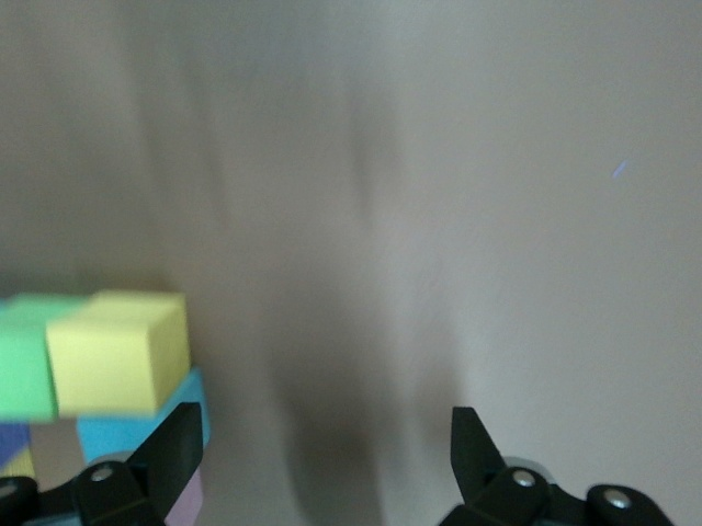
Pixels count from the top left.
In image pixel coordinates, with x growing rightward, does the purple block at (20, 443) have a smaller x value than the pink block at (187, 509)?
Yes.
Which side of the purple block at (20, 443), left or right as the camera sees it, would you poke so that it slides farther from the pink block at (187, 509)?
Right.
Is the yellow block at (117, 351) most distant from the right or left edge of the photo?
Right.
Seen from the camera, would moving leftward make the gripper's sideways miss of the yellow block at (117, 351) worse?
No.
